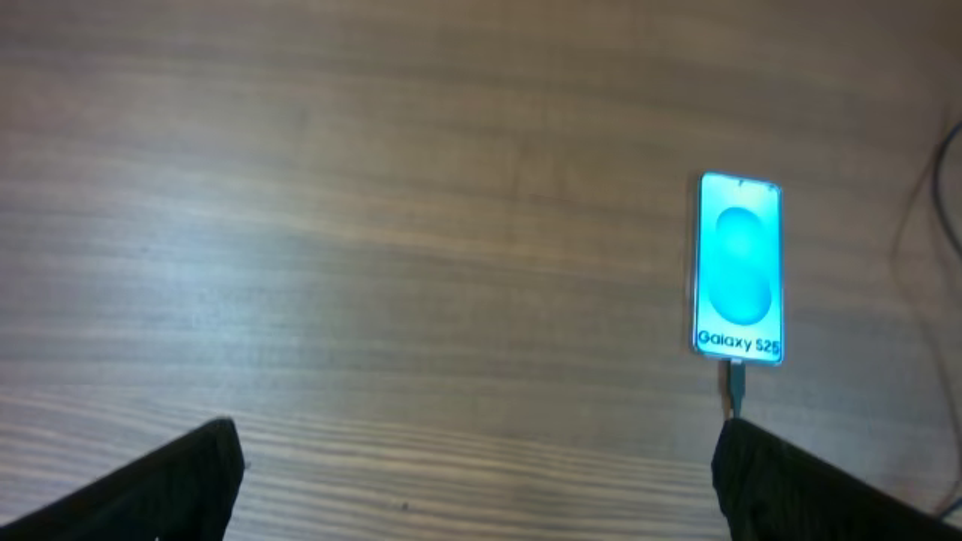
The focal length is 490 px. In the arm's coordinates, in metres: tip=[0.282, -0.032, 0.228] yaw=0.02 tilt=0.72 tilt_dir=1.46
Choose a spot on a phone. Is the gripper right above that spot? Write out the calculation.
Phone: pixel (740, 302)
Spot straight below the gripper: (437, 411)
Gap right in the picture ≈ 0.227 m
Gap up in the picture ≈ 0.081 m
Picture right, in the arm's axes = (cos(yaw), sin(yaw)) = (cos(0.02), sin(0.02)) = (1.000, 0.020)
Picture up, in the arm's axes = (-sin(yaw), cos(yaw)) = (-0.020, 1.000)
Move = gap right × picture right + gap up × picture up = 0.227 × (1.000, 0.020) + 0.081 × (-0.020, 1.000) = (0.225, 0.086) m
Goal = tip + move = (0.282, -0.032) + (0.225, 0.086) = (0.507, 0.054) m
Distance to move = √(0.225² + 0.086²) = 0.241 m
Lined up (within 0.02 m)? 0.241 ≥ 0.02, so no
